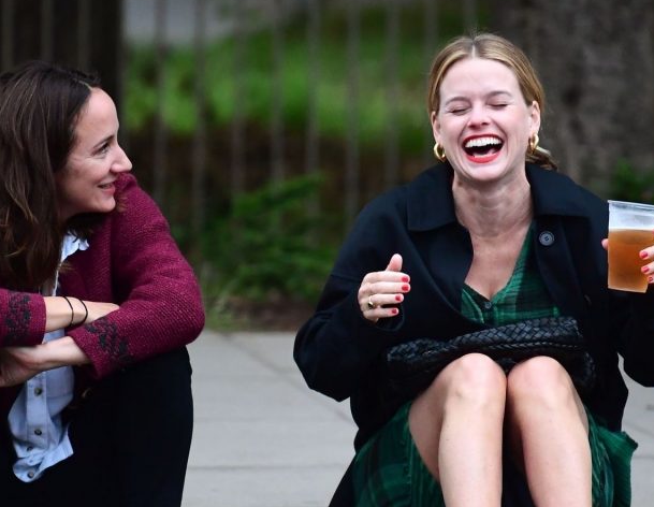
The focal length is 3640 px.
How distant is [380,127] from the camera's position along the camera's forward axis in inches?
1036

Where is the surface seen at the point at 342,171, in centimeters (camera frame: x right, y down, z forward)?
(10, -53, 2347)

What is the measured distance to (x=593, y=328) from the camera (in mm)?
7850

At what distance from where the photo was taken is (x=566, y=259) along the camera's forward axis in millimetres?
7768

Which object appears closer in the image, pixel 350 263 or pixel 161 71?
pixel 350 263

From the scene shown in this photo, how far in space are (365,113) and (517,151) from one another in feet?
63.3

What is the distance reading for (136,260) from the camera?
7924 millimetres

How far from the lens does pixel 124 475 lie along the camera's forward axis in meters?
7.61

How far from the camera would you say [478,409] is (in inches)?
292

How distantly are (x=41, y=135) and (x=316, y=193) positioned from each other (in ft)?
37.5

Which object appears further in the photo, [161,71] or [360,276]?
[161,71]

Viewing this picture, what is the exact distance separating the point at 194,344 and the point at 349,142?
5.45 metres

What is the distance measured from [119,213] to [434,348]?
0.79 metres

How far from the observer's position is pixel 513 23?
17.3 metres

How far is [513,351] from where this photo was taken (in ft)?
25.1

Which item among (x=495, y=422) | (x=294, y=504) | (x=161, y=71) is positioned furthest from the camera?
(x=161, y=71)

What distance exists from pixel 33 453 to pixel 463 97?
1.19 metres

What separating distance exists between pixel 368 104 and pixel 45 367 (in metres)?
20.5

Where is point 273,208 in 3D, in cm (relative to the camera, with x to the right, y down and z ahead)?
(-26, -22, 1767)

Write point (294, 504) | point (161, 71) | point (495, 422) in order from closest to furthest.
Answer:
point (495, 422)
point (294, 504)
point (161, 71)

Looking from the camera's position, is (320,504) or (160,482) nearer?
(160,482)

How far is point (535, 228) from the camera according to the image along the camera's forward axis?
7843 mm

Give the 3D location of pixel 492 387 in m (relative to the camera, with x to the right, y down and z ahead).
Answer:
(0.34, 0.28, 7.49)
